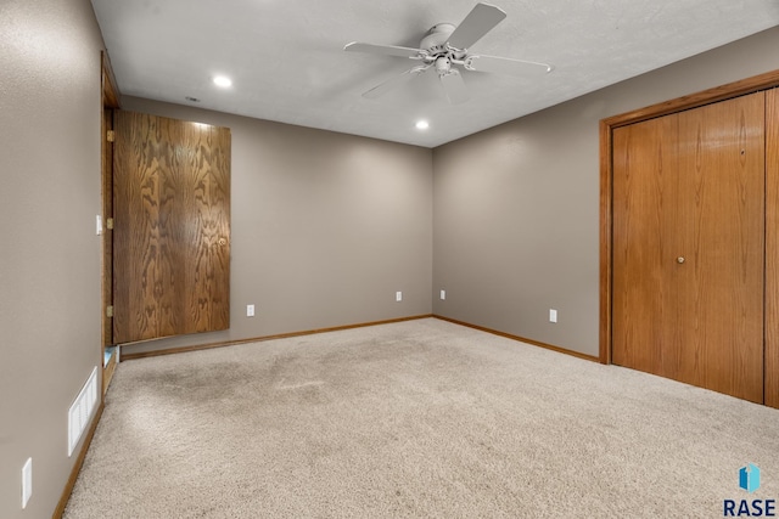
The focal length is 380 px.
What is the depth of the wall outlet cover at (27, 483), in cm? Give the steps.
Opposite edges: (27, 459), (26, 506)
Real size ~ 14.3 cm
Size in the image = sqrt((27 - 26)**2 + (506 - 459)**2) = 47 px
Distance = focal length * real size / size in the image = 380 * 14.3 / 47 = 115.6 cm
